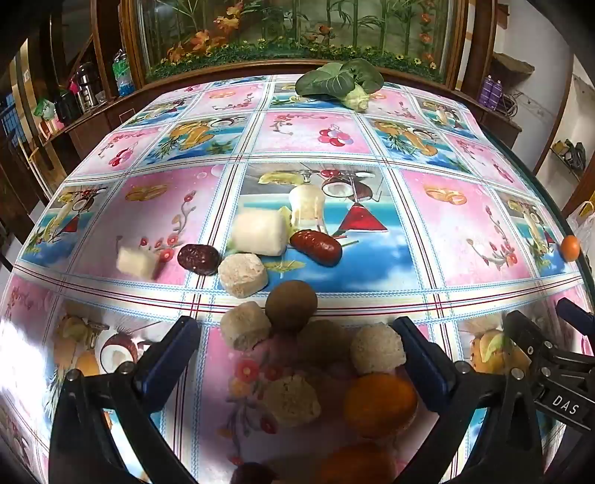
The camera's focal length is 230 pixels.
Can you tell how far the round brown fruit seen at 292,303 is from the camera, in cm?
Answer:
Roughly 10.6 cm from the viewpoint.
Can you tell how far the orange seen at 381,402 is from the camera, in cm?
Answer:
Roughly 7.0 cm from the viewpoint.
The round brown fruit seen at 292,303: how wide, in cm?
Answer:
Roughly 2.2 cm.
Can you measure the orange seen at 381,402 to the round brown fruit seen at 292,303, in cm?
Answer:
Straight line: 6.0 cm.
